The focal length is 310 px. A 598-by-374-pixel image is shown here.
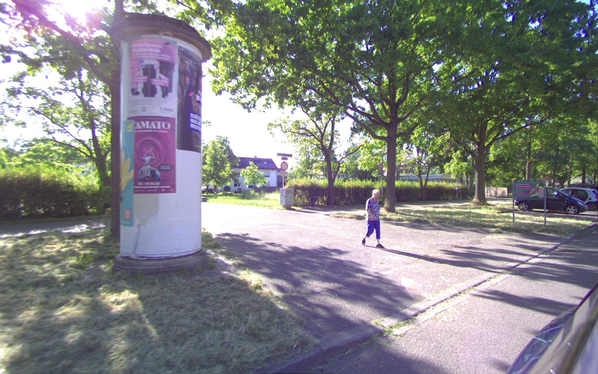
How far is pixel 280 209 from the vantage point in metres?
18.1

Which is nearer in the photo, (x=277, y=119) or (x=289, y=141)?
(x=277, y=119)

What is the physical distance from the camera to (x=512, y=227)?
36.4ft

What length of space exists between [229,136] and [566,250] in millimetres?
55891

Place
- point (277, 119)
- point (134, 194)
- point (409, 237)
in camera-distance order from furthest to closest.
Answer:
point (277, 119) > point (409, 237) > point (134, 194)

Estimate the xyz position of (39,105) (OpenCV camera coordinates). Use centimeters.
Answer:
(-1011, -295, 1222)

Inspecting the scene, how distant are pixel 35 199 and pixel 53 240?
6829 millimetres

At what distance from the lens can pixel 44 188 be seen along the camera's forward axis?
1239cm

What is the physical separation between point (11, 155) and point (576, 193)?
70.1m

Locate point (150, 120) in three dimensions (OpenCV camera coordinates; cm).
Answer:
(-233, -98, 499)

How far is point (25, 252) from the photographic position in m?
6.14

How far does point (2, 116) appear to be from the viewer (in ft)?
36.7

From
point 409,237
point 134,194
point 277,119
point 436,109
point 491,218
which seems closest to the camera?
point 134,194

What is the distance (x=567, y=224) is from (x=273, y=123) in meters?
16.0

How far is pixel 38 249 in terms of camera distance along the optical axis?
6.23 metres

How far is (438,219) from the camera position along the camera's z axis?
12.8m

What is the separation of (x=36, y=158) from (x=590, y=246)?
54660 millimetres

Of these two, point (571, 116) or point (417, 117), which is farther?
point (571, 116)

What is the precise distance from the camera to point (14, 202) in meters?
12.9

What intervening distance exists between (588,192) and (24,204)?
32615mm

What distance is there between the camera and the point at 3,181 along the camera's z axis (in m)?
11.8

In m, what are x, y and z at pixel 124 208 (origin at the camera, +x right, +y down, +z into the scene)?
(-2.80, 0.40, 5.08)

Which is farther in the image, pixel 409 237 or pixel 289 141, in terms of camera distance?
pixel 289 141
